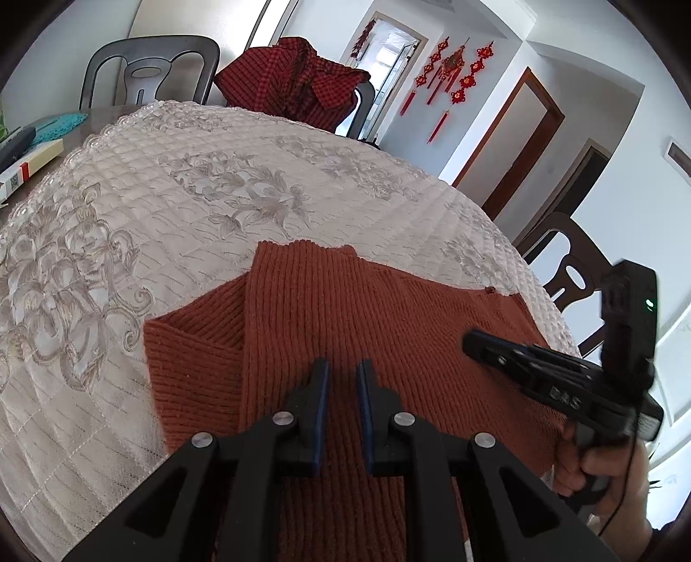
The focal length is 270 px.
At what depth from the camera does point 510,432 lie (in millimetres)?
130

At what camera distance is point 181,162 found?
0.207m

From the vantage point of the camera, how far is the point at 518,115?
171.0 cm

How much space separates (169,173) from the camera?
7.48 inches

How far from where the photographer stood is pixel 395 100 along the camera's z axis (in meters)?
2.599

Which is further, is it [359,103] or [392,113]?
[392,113]

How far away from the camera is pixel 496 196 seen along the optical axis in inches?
98.20

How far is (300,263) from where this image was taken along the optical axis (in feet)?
0.518

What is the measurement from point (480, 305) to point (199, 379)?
228 millimetres

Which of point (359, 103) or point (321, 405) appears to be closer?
point (321, 405)

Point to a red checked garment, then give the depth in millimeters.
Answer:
(298,82), 528 millimeters

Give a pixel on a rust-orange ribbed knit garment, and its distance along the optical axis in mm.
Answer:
(345, 311), 148 mm

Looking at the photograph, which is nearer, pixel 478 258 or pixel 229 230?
pixel 229 230

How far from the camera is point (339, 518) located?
0.251 ft

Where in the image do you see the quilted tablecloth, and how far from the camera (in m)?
(172,194), 0.173 m

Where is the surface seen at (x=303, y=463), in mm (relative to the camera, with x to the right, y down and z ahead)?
(-10, 44, 60)

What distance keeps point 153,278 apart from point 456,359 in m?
0.191

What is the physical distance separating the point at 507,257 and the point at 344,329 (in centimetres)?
42.6

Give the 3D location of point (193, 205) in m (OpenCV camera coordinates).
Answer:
(-0.115, -0.071, 0.175)

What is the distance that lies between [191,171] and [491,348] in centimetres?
29.3
